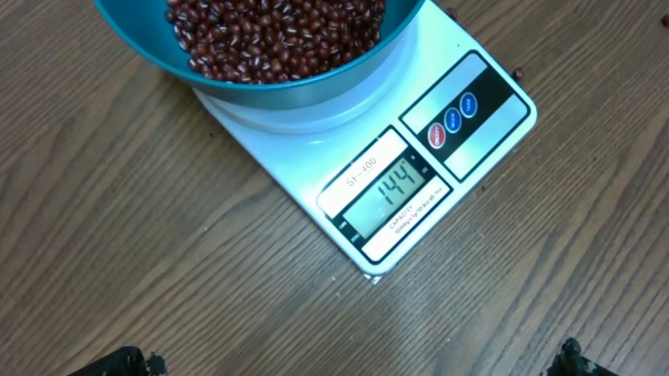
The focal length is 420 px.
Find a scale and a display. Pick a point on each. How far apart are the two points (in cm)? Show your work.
Scale: pixel (377, 156), depth ≈ 25.5 cm
Display: pixel (393, 189), depth ≈ 25.4 cm
Gap in the image plane ≈ 2.2 cm
Depth gap = 25.5 − 25.4 = 0.1 cm
Total distance = √(gap in the image plane² + depth gap²) = √(2.2² + 0.1²) = 2.2 cm
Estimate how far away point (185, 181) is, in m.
0.273
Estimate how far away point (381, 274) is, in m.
0.252
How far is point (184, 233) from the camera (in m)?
0.268
